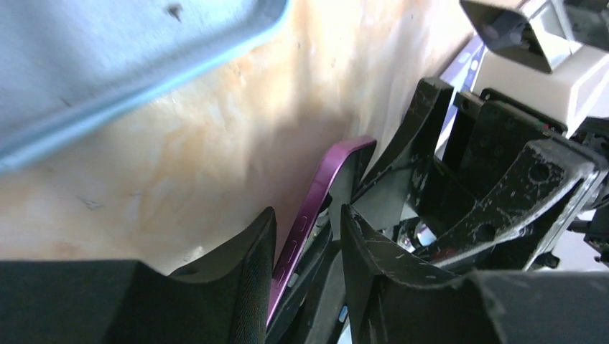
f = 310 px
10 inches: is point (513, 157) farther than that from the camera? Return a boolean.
false
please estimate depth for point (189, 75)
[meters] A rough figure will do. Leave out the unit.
0.08
